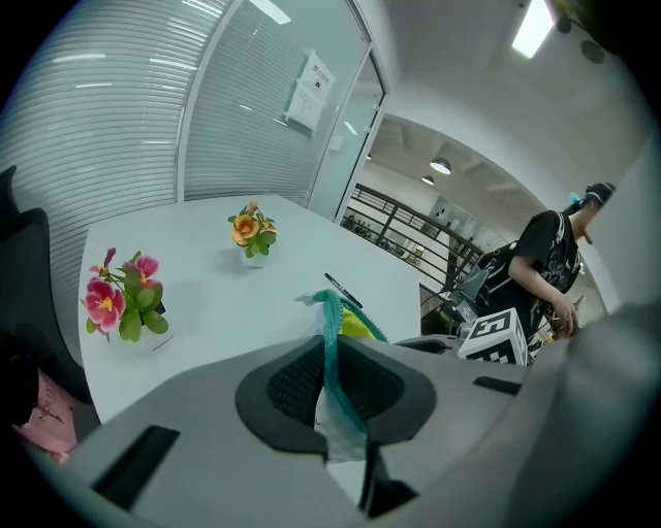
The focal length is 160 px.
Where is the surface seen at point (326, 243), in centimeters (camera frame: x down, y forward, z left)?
(-6.9, 61.9, 0.8)

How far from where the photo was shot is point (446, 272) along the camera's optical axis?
230.4cm

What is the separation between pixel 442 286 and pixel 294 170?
2.75 meters

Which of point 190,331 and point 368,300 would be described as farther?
point 368,300

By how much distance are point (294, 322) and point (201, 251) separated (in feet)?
1.00

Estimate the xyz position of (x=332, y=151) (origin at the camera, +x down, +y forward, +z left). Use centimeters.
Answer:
(-110.6, 137.8, -3.3)

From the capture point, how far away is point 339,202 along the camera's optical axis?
7.204ft

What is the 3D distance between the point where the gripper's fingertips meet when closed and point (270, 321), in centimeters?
20.8

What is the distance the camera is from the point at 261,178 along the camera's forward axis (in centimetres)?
84.2

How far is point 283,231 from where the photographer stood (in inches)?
22.84

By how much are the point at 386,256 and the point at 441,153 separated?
434.8cm

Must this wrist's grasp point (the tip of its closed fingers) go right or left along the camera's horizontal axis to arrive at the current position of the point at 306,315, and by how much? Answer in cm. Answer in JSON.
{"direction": "left", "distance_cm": 5.5}

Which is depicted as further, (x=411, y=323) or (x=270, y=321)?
(x=411, y=323)

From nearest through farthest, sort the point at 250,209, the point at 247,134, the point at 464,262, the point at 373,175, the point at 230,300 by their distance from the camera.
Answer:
the point at 230,300
the point at 250,209
the point at 247,134
the point at 464,262
the point at 373,175

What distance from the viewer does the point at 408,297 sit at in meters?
0.50

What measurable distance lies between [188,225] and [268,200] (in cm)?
49.1

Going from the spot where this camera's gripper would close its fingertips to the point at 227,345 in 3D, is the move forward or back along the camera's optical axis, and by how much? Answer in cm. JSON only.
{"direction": "forward", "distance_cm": 9.4}

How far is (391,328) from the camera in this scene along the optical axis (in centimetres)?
35.6

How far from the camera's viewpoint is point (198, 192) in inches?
22.09

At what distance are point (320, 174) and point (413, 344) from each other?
149.7 centimetres

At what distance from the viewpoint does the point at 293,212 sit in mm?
786

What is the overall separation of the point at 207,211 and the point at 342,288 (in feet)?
1.91

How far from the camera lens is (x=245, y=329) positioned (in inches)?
9.41

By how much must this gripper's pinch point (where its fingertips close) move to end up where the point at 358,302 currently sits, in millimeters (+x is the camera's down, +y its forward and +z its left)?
(54, 282, -70)

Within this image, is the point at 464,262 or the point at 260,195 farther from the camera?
the point at 464,262

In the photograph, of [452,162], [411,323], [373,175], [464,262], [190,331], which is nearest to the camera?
[190,331]

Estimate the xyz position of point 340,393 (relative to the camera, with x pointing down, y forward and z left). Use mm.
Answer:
(93, 90, -8)
